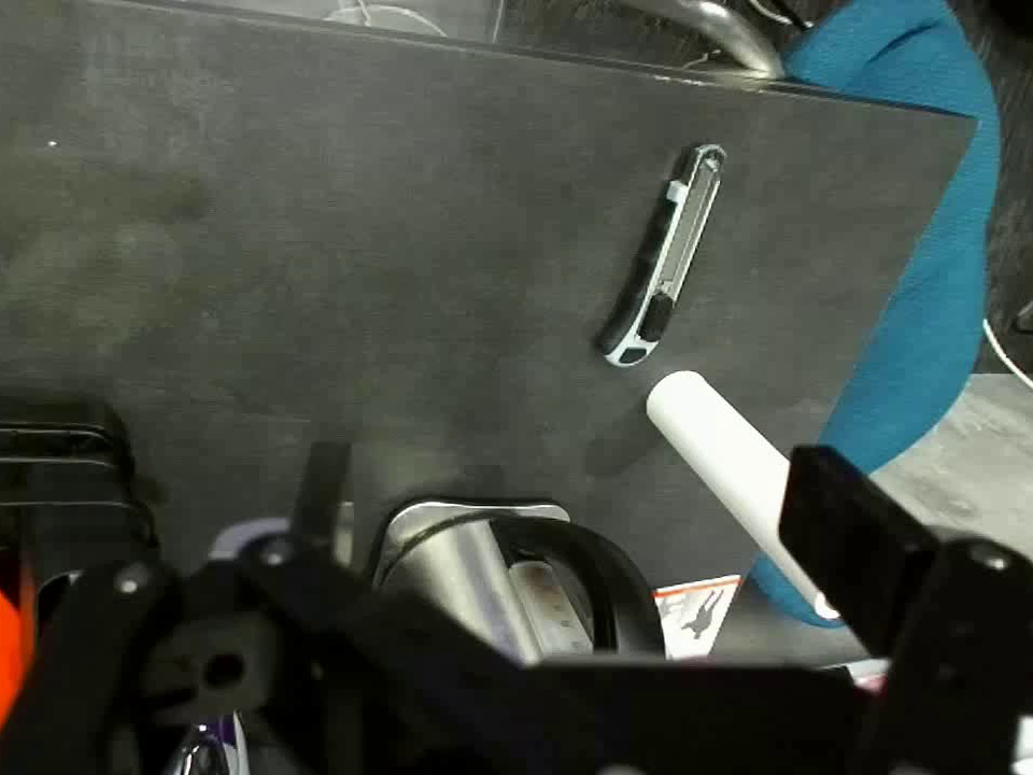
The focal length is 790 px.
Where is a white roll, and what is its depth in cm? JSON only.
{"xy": [731, 462], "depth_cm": 55.9}
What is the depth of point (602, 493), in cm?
67.1
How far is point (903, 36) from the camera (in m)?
1.025
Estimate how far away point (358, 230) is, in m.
0.478
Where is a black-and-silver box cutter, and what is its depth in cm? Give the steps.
Pixel: (667, 265)
Endpoints: (617, 366), (715, 145)
Span in the image = sqrt((715 - 617)^2 + (366 - 145)^2) = 242 px
True span ≈ 16.2 cm
Distance = focal length * true span / span in the image = 790 * 16.2 / 242 = 52.9 cm
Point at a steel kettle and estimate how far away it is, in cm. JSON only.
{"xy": [462, 581], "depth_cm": 58.5}
